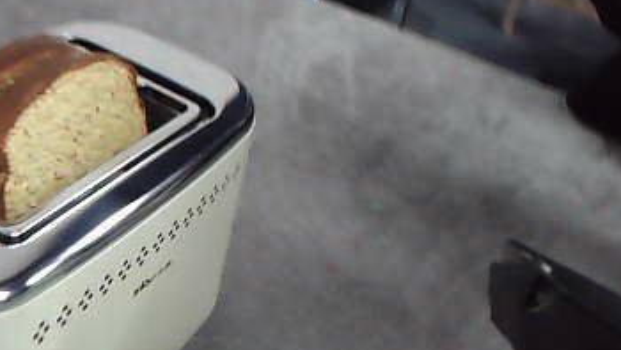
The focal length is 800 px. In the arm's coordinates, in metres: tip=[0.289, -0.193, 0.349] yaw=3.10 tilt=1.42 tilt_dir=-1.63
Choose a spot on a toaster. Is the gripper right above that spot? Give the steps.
Toaster: pixel (71, 302)
Spot straight below the gripper: below the image
Offset right in the image ≈ -0.050 m
Offset up in the image ≈ 0.173 m
Image right, in the arm's axes = (cos(yaw), sin(yaw)) = (cos(3.10), sin(3.10)) = (-0.999, 0.042)
Image up, in the arm's axes = (-sin(yaw), cos(yaw)) = (-0.042, -0.999)
Move = offset right × image right + offset up × image up = -0.050 × (-0.999, 0.042) + 0.173 × (-0.042, -0.999) = (0.043, -0.175) m
Target = tip + move = (0.289, -0.193) + (0.043, -0.175) = (0.332, -0.368) m
Distance to move = √(0.043² + (-0.175)²) = 0.180 m
Lined up (within 0.02 m)? 0.180 ≥ 0.02, so no
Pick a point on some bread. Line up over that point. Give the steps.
Bread: pixel (62, 134)
Spot straight below the gripper: below the image
Offset right in the image ≈ -0.067 m
Offset up in the image ≈ 0.236 m
Image right, in the arm's axes = (cos(yaw), sin(yaw)) = (cos(3.10), sin(3.10)) = (-0.999, 0.042)
Image up, in the arm's axes = (-sin(yaw), cos(yaw)) = (-0.042, -0.999)
Move = offset right × image right + offset up × image up = -0.067 × (-0.999, 0.042) + 0.236 × (-0.042, -0.999) = (0.057, -0.239) m
Target = tip + move = (0.289, -0.193) + (0.057, -0.239) = (0.346, -0.432) m
Distance to move = √(0.057² + (-0.239)²) = 0.246 m
Lined up before the move (within 0.02 m)? 0.246 ≥ 0.02, so no
